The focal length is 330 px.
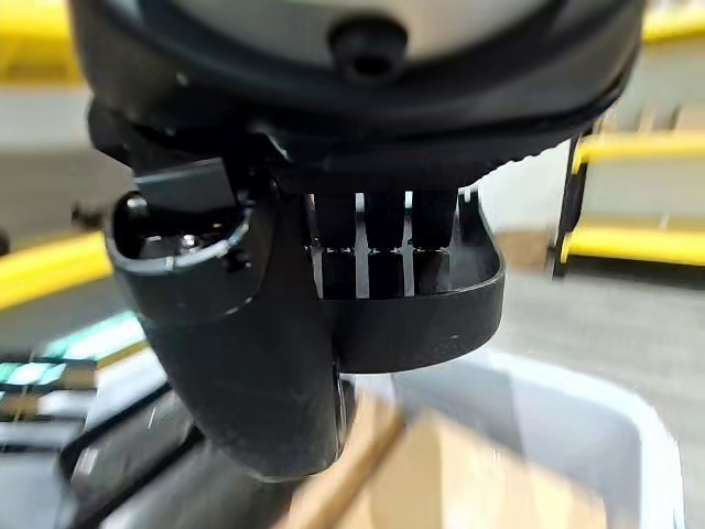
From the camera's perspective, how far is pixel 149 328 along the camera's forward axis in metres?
0.067

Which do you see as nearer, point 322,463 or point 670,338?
point 322,463

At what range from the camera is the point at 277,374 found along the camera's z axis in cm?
7.5

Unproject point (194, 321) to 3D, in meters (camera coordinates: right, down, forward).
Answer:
(-0.030, 0.009, 0.064)

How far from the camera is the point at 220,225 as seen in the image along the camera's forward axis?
0.065 meters

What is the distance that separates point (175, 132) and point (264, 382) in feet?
0.174

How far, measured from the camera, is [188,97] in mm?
52

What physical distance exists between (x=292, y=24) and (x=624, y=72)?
2.09 inches

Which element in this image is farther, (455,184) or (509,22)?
(455,184)

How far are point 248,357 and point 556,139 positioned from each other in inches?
2.92

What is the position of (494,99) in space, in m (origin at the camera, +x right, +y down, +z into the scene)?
(0.023, -0.028, 0.052)

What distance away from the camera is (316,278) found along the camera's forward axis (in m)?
0.149

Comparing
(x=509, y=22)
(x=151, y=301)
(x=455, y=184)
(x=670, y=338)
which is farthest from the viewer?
(x=670, y=338)

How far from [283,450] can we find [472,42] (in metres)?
0.093

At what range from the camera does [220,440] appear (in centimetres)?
8.2

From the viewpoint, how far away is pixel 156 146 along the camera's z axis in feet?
0.197

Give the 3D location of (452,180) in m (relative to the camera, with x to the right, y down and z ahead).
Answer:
(0.025, -0.023, 0.081)

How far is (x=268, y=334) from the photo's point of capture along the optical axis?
2.79 inches

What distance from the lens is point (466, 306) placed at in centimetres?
10.8

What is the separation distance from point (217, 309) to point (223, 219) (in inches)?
0.68

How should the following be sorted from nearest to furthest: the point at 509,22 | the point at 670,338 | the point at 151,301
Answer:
the point at 509,22, the point at 151,301, the point at 670,338
